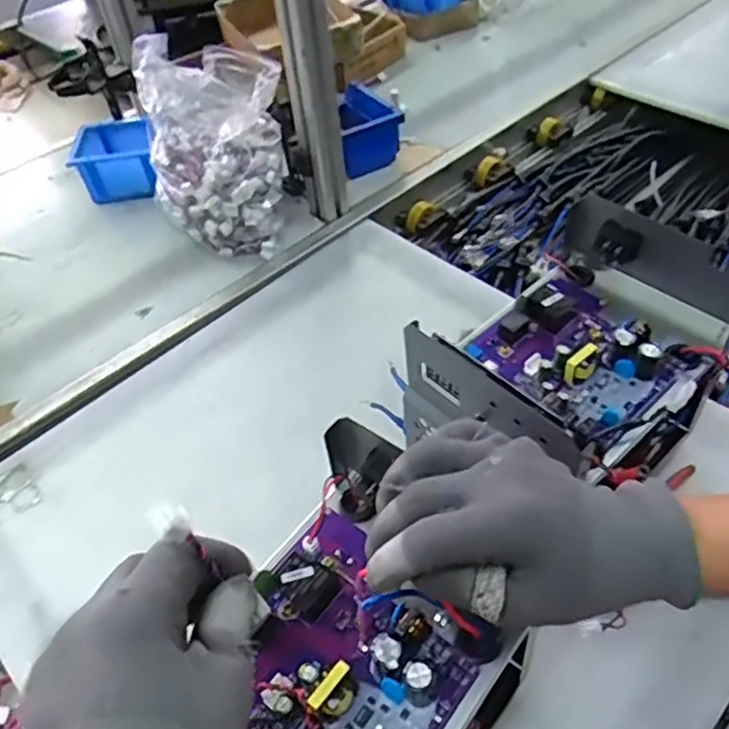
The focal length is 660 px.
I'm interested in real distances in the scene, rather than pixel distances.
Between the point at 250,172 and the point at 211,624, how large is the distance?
60.3 centimetres

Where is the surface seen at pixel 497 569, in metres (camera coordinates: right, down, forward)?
(0.063, 0.097, 0.311)

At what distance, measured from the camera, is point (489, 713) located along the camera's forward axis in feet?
1.386

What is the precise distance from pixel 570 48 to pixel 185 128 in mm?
917

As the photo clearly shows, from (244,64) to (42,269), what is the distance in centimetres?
38.4

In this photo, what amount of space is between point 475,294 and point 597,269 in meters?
0.197

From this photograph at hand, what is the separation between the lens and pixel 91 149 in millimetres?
931

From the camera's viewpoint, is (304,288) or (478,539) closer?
(478,539)

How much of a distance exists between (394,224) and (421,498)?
619 millimetres

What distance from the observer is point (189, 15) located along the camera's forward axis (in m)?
1.322

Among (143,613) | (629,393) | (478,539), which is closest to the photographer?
(143,613)

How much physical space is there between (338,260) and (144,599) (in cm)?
61.3

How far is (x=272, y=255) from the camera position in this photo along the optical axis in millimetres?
804

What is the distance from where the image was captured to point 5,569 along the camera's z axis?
0.564 meters

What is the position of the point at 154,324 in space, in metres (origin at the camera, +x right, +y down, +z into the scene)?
(-0.243, -0.047, 0.764)

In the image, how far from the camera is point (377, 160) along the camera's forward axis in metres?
0.886

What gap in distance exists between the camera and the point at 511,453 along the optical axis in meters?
0.324

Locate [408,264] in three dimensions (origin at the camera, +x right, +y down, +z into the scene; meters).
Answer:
(0.052, -0.119, 0.780)

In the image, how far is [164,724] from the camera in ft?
0.727

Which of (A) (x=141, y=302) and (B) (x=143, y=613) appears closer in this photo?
(B) (x=143, y=613)

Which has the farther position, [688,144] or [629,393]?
[688,144]

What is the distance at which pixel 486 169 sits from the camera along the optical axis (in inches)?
37.53

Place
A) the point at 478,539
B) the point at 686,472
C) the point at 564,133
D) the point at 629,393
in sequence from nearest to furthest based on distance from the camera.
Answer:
the point at 478,539, the point at 629,393, the point at 686,472, the point at 564,133
